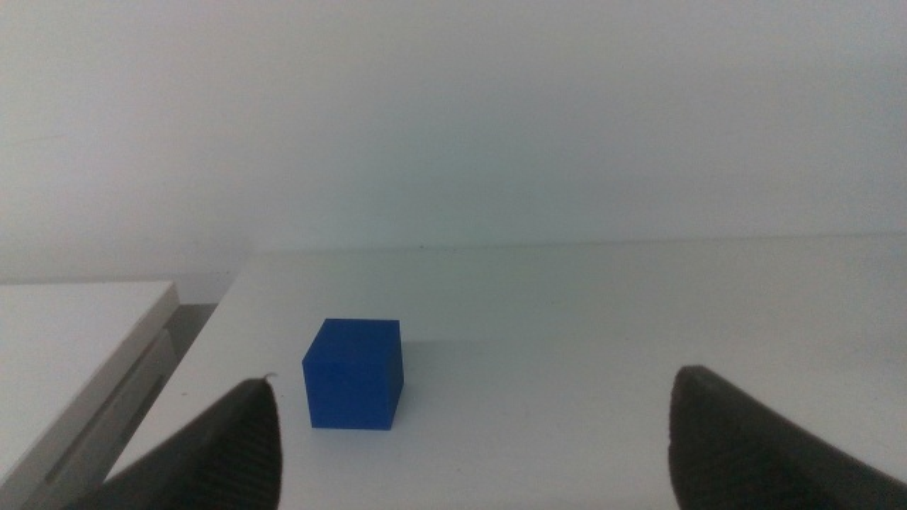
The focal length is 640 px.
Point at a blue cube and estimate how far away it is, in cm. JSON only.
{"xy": [355, 356], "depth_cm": 38.8}
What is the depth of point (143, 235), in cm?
64.1
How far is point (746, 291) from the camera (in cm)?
54.6
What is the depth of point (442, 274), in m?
0.599
